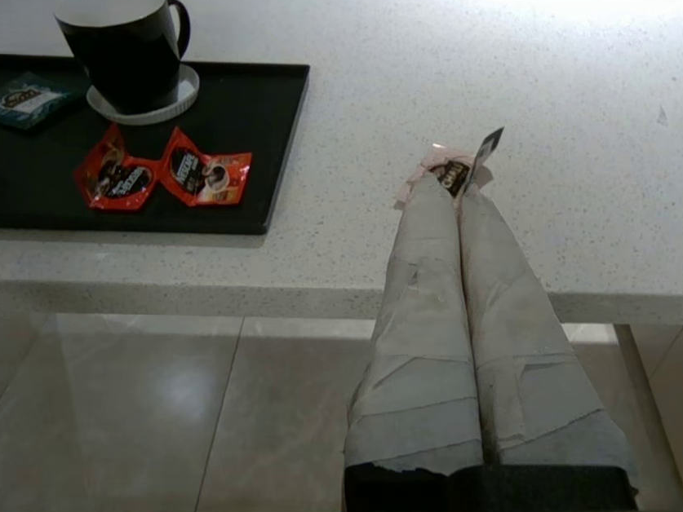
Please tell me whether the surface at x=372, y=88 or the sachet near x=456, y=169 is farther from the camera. surface at x=372, y=88
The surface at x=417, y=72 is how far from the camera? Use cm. 57.1
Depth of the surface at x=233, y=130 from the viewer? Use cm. 50.7
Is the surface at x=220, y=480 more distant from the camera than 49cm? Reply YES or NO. YES
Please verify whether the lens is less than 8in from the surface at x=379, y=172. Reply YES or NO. NO
